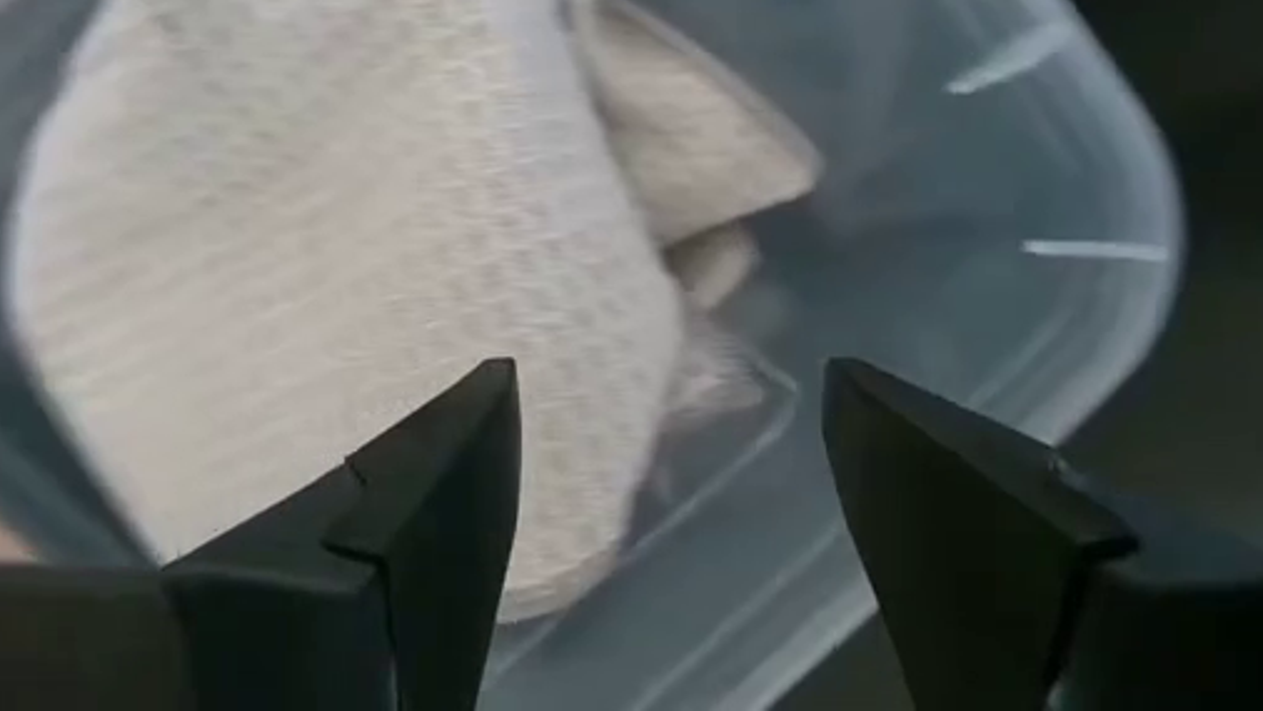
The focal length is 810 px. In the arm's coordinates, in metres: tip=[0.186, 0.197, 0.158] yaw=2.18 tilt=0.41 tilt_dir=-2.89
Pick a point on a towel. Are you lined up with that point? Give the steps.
Towel: at (350, 210)
Spot straight below the gripper: (611, 371)
Offset right in the image ≈ -0.054 m
Offset up in the image ≈ 0.033 m
Image right, in the arm's axes = (cos(yaw), sin(yaw)) = (cos(2.18), sin(2.18)) = (-0.572, 0.820)
Image up, in the arm's axes = (-sin(yaw), cos(yaw)) = (-0.820, -0.572)
Move = offset right × image right + offset up × image up = -0.054 × (-0.572, 0.820) + 0.033 × (-0.820, -0.572) = (0.004, -0.063) m
Target = tip + move = (0.186, 0.197) + (0.004, -0.063) = (0.190, 0.134) m
Distance to move = √(0.004² + (-0.063)²) = 0.063 m
Lined up (within 0.02 m)? 0.063 ≥ 0.02, so no
